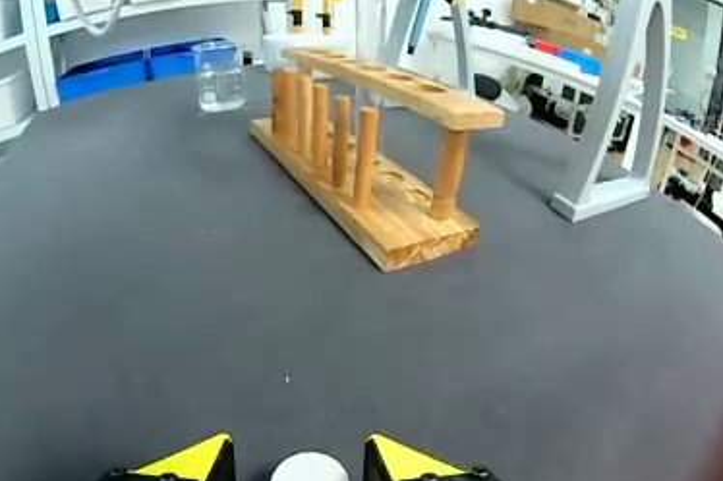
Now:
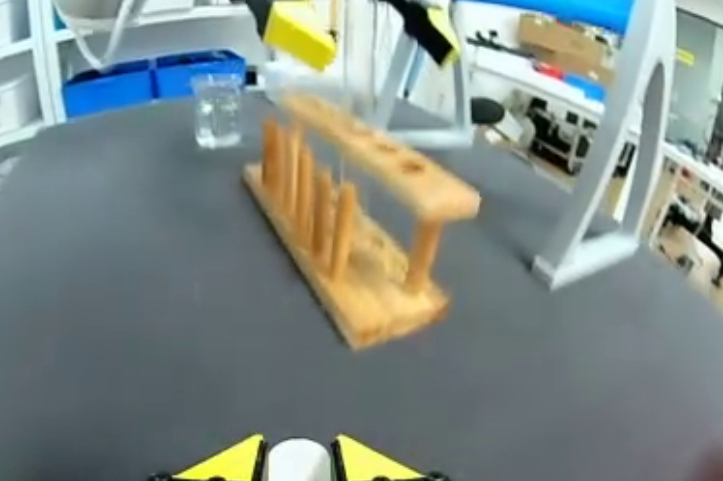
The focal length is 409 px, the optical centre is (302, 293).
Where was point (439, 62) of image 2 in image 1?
[450, 1]
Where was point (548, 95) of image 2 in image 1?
[544, 70]
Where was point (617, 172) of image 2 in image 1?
[615, 146]
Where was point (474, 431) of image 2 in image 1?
[520, 350]
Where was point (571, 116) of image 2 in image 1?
[567, 91]
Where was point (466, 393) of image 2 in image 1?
[506, 313]
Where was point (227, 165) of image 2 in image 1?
[233, 124]
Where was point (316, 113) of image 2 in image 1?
[324, 56]
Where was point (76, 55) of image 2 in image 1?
[70, 45]
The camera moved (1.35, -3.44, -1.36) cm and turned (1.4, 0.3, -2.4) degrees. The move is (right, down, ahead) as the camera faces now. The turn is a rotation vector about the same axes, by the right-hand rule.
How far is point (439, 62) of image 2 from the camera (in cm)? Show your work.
Match in image 1: (450, 1)
Lens distortion: too large to triangulate
Estimated depth ≈ 22.0 cm
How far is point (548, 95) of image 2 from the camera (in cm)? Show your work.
Match in image 1: (544, 70)
Lens distortion: too large to triangulate
Estimated depth ≈ 156.3 cm
